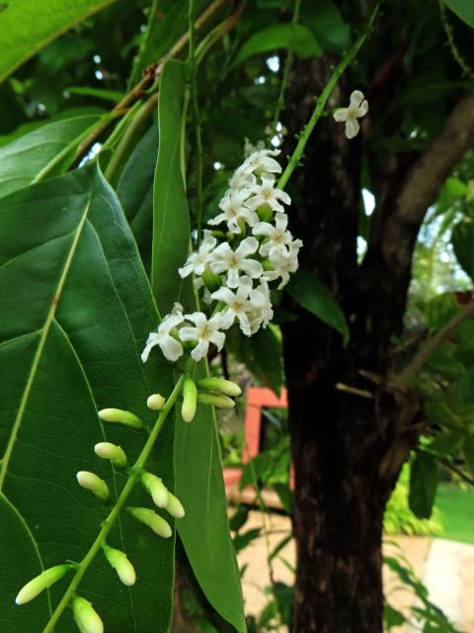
Euclidean distance the glossy green leaf at [169, 192] to the spot at pixel [113, 310] (millimeters): 38
nearest to cam (the blurred green leaf at [318, 301]|the elongated bud at [41, 583]): elongated bud
the spot at pixel [1, 384] distance from lens (millimeters): 262
viewer distance to the white flower cluster at [234, 263] (millimeters): 260
depth offset the spot at pixel [444, 310] relative to the spot at pixel [82, 447] (millimeters): 239
direct distance the elongated bud at [41, 583]–the white flower cluster at [234, 263] (millimeters): 99
3D distance between the blurred green leaf at [318, 301] and the white flower at [166, 336] (millimeters): 155
the spot at pixel [444, 310] ↔ the spot at pixel [1, 384] distance (millimeters): 296
